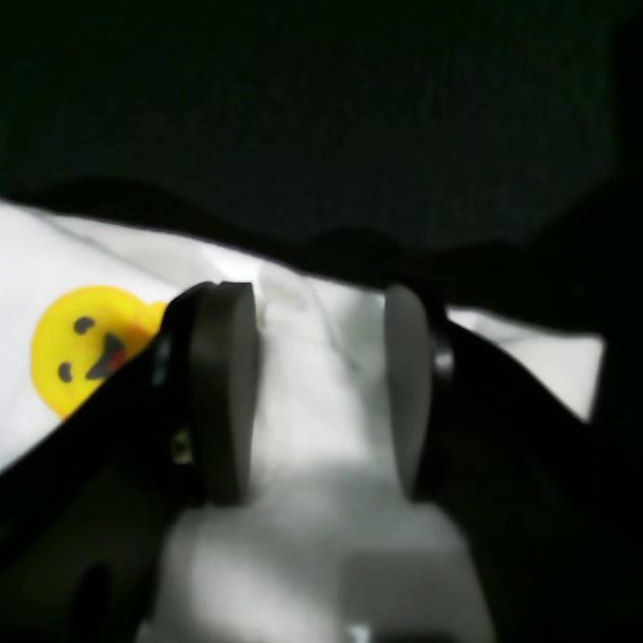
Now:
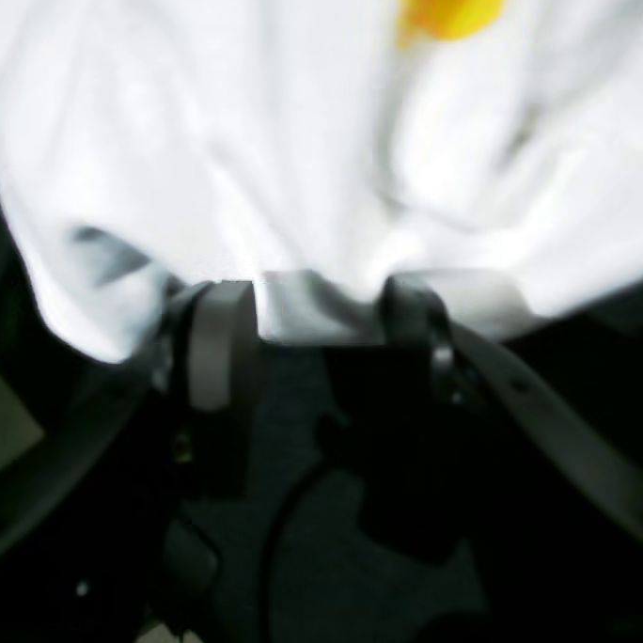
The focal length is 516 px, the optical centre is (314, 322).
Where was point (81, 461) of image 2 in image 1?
on the gripper
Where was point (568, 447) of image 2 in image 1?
on the gripper
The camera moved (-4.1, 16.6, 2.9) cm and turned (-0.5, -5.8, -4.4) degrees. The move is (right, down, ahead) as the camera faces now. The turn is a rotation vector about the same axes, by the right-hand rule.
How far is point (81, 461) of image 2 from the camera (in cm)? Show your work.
In image 1: it moves with the camera, so can't triangulate
Depth by eye ≈ 6.5 cm
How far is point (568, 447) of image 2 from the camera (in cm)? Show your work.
In image 1: it moves with the camera, so can't triangulate
Depth by eye ≈ 6.3 cm
